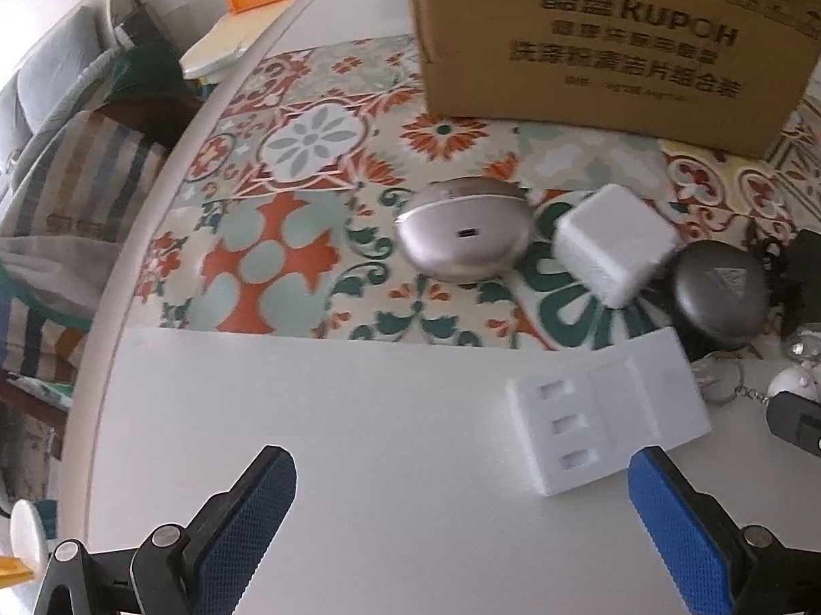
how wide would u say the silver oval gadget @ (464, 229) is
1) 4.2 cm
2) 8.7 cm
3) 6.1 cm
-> 3)
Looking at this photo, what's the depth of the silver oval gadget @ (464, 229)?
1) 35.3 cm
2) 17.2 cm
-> 2)
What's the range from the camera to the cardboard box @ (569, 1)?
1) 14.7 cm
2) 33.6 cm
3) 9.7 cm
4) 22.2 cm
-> 1)
